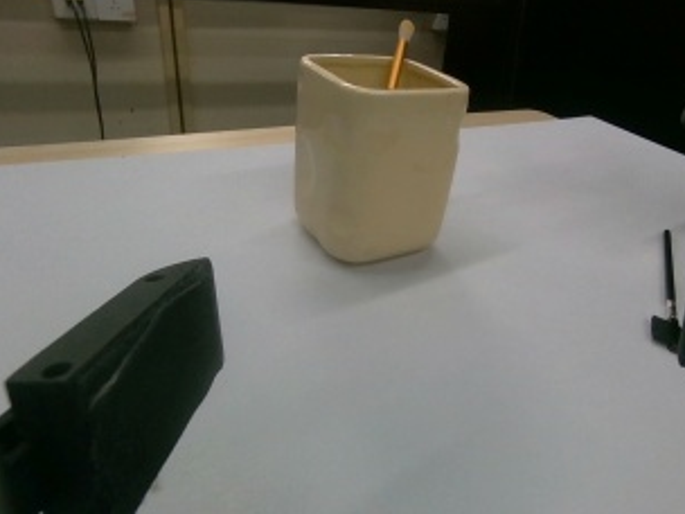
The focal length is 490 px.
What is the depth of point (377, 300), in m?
0.28
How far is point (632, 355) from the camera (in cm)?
26.7
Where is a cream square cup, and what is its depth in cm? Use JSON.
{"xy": [375, 134], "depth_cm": 25.3}
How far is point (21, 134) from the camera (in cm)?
119.9
